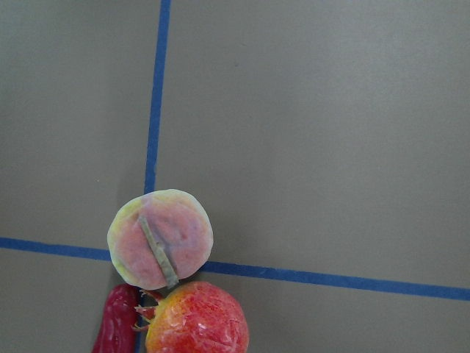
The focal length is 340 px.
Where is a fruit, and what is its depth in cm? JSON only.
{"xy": [177, 218], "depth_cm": 25.0}
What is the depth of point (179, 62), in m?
0.325
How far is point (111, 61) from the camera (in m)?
0.333
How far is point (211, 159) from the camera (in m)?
0.314
